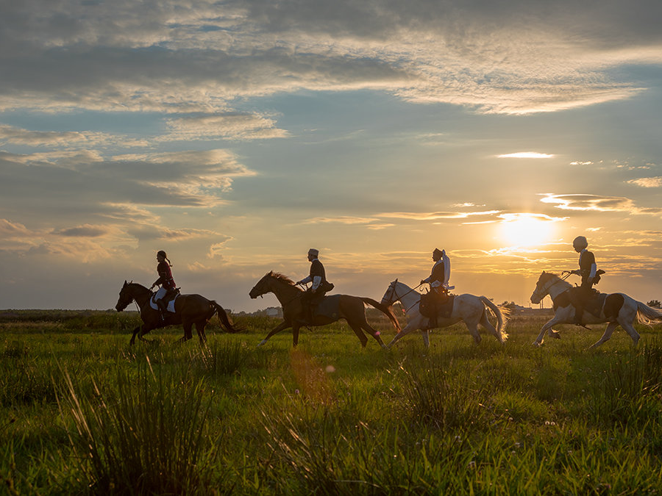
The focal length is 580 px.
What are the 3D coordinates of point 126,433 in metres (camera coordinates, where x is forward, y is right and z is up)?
(3.78, -1.31, -1.20)

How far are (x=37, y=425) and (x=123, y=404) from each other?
3.47 metres

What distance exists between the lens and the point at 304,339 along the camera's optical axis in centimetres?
2240

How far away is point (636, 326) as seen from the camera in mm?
33668

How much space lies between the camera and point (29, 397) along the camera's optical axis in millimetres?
8310

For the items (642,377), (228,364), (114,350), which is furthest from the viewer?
(114,350)

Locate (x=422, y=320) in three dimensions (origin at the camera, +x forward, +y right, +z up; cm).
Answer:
(1695, 271, -214)

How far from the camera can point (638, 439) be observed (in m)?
5.45

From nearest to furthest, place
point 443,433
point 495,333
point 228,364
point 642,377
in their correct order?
point 443,433 → point 642,377 → point 228,364 → point 495,333

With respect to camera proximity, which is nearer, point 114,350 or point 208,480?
point 208,480

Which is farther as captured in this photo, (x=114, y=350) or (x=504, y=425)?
(x=114, y=350)

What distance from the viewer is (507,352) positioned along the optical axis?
1427cm

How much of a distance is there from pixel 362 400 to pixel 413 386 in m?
0.93

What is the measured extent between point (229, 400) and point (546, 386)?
16.0 ft

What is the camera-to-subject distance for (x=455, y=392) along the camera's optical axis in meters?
5.94

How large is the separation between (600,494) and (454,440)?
1.05 metres

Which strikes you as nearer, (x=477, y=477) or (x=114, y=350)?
(x=477, y=477)

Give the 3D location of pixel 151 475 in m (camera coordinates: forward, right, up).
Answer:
(3.74, -1.14, -1.45)

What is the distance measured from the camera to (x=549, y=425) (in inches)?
245

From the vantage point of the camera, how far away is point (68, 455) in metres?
5.39

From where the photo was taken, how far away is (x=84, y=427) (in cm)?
364

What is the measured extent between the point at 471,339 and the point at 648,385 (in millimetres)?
12426

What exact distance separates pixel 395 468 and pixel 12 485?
225cm
